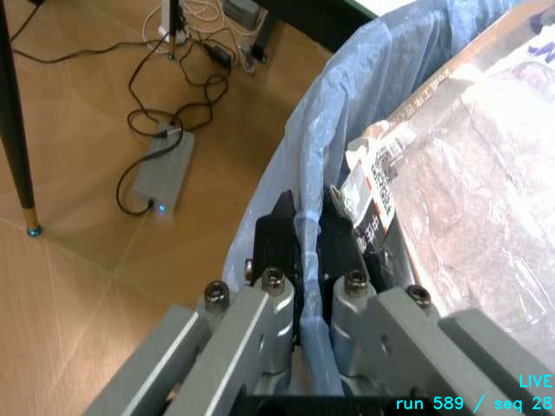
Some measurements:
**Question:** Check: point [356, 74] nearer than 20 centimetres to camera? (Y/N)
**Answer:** Y

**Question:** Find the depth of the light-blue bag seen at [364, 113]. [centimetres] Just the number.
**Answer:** 14.6

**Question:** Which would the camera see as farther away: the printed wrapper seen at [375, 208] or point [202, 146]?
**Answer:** point [202, 146]

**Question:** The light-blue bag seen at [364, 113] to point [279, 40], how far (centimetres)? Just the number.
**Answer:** 162.4

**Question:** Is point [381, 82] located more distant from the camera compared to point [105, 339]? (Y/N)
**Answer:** N

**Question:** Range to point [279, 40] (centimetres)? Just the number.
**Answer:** 161.4

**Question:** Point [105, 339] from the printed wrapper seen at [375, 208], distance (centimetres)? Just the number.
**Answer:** 82.5

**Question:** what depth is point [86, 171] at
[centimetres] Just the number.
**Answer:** 91.9

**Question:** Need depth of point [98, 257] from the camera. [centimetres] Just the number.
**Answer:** 82.0

